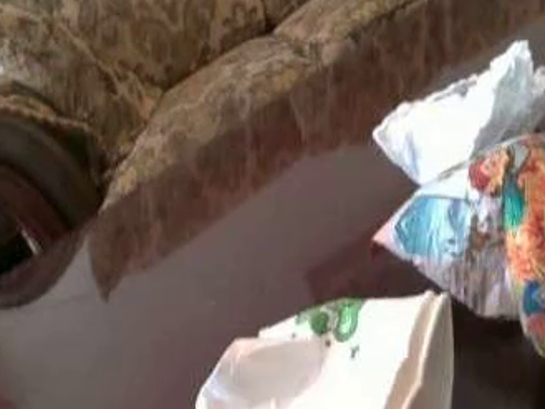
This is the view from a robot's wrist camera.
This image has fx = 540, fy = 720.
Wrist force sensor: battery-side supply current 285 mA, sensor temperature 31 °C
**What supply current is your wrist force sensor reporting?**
285 mA

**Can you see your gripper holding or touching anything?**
No, I can't see my gripper in view, so I can't see it holding or touching anything.

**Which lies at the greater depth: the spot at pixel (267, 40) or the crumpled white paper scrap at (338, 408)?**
the spot at pixel (267, 40)

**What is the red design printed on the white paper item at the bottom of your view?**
The printed design on that white paper item is green, not red.

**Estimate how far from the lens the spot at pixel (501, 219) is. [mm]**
238 mm

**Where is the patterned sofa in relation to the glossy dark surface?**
Next to it, on the far side

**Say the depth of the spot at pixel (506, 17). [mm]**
563 mm

